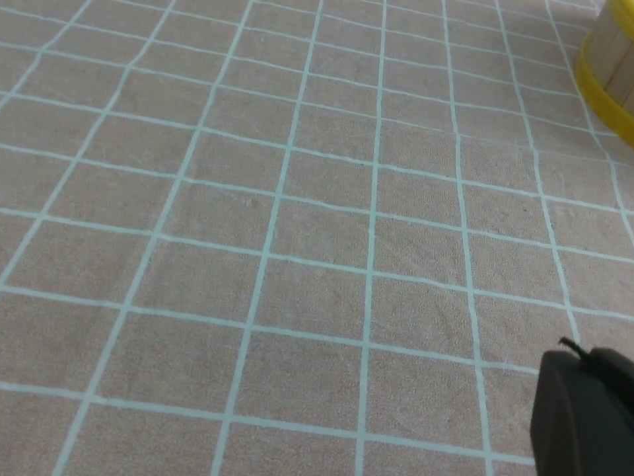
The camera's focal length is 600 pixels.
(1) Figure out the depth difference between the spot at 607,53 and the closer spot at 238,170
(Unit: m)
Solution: 0.082 m more distance.
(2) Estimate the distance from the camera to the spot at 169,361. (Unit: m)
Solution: Approximately 0.231 m.
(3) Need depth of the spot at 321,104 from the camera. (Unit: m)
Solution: I'd estimate 0.366 m.
